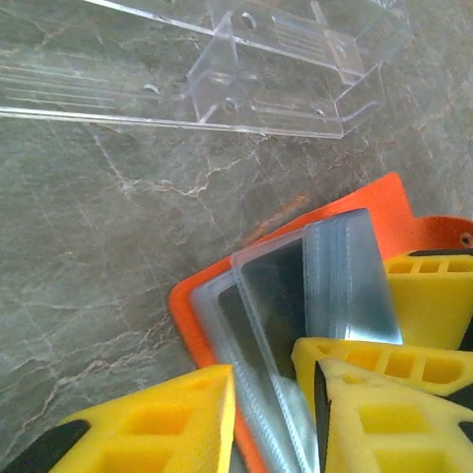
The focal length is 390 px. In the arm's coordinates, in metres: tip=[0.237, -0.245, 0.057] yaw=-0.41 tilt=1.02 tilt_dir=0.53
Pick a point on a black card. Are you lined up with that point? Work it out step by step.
Black card: pixel (275, 296)
Where the gripper would land if lowered straight down: (177, 376)
Offset right in the image ≈ 0.028 m
Offset up in the image ≈ 0.026 m
Image right, in the arm's axes = (cos(yaw), sin(yaw)) = (cos(-0.41), sin(-0.41)) = (0.917, -0.399)
Image up, in the arm's axes = (-sin(yaw), cos(yaw)) = (0.399, 0.917)
Move = offset right · image right + offset up · image up = 0.028 · (0.917, -0.399) + 0.026 · (0.399, 0.917) = (0.036, 0.013) m
Target = tip + move = (0.237, -0.245) + (0.036, 0.013) = (0.273, -0.232) m
Length of the move = √(0.036² + 0.013²) = 0.038 m
Lined up (within 0.02 m)? 0.038 ≥ 0.02, so no
